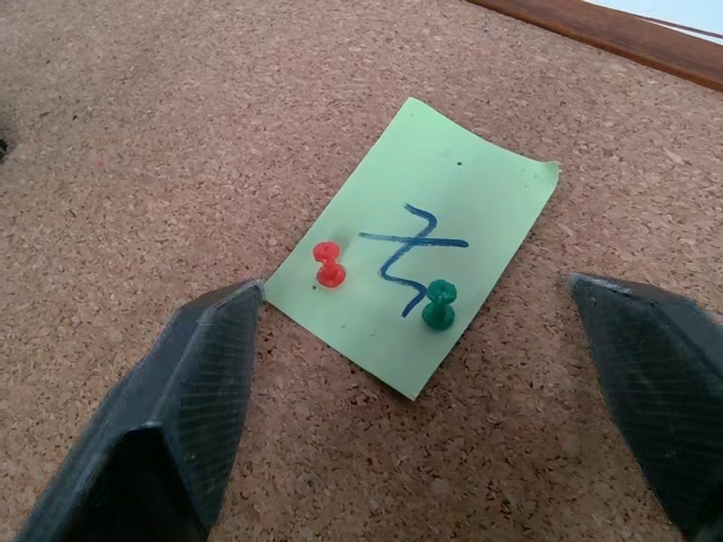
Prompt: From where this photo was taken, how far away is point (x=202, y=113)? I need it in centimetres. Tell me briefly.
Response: In this image, the depth of point (x=202, y=113) is roughly 15.5 cm.

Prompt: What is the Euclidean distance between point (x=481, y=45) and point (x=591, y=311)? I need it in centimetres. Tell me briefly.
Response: A string stretched from point (x=481, y=45) to point (x=591, y=311) would measure 10.8 cm.

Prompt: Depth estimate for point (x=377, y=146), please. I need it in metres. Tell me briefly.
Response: From the lens, point (x=377, y=146) is about 0.139 m away.

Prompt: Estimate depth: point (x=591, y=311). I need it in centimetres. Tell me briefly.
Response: Point (x=591, y=311) appears at a camera distance of 9.4 cm.

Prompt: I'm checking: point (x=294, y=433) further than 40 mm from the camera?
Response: Yes

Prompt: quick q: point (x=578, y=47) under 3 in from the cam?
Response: No

